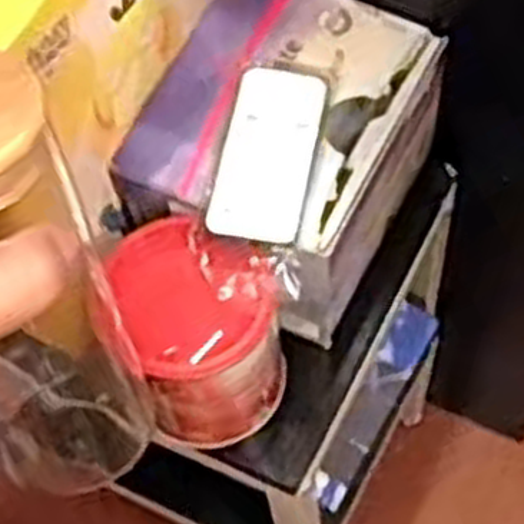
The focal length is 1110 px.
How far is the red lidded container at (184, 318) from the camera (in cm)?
49.4
